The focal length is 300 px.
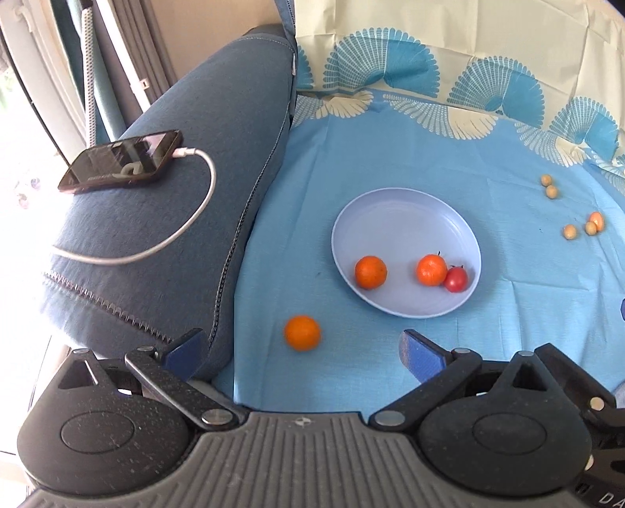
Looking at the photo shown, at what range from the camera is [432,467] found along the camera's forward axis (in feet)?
0.139

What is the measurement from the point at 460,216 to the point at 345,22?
45.7 centimetres

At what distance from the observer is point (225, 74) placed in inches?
15.57

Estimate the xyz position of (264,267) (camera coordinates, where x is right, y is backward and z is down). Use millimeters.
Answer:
(-57, -344, 16)

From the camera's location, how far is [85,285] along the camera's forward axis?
186 millimetres

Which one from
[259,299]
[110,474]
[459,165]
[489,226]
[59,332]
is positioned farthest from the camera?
[459,165]

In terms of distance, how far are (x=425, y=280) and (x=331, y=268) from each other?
11.5 cm

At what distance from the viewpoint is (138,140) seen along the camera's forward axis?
0.873 feet

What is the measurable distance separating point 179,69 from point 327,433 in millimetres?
1083

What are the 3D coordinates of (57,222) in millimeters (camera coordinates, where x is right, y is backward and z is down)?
(-268, -221, -36)

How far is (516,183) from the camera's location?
17.28 inches

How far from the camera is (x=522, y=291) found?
0.326m

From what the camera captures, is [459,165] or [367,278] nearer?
[367,278]

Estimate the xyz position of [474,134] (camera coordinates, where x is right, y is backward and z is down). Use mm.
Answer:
(344, -520, -256)

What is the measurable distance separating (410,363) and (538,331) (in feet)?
1.014

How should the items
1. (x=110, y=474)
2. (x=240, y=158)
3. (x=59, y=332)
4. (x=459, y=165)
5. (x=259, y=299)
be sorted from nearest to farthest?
1. (x=110, y=474)
2. (x=59, y=332)
3. (x=259, y=299)
4. (x=240, y=158)
5. (x=459, y=165)

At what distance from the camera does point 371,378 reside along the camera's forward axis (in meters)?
0.285

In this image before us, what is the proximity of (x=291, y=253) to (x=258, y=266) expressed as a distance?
50 millimetres

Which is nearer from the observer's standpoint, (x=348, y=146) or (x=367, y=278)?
(x=367, y=278)

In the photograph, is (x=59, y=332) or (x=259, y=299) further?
(x=259, y=299)

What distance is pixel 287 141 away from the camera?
1.741ft

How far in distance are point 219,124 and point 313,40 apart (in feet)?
1.138

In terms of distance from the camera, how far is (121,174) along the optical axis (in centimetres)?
23.6
